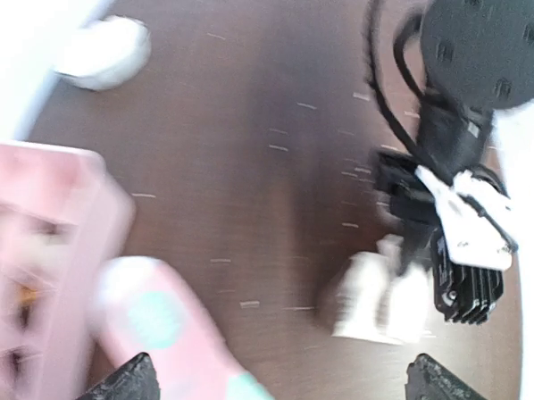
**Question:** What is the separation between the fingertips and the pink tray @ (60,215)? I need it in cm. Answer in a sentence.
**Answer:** The gap from the gripper tips to the pink tray @ (60,215) is around 30.0 cm.

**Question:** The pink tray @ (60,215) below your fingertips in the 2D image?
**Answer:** No.

